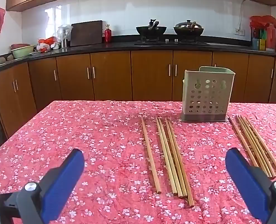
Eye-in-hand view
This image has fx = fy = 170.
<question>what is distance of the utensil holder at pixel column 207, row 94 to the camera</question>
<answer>41.4 cm.</answer>
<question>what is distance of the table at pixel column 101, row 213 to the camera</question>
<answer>21.6 cm.</answer>
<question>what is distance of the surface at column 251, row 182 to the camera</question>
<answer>6.8 cm.</answer>
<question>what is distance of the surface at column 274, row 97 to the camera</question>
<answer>154.1 cm.</answer>
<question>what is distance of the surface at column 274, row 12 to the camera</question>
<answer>149.7 cm.</answer>
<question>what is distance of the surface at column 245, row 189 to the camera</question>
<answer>7.4 cm.</answer>
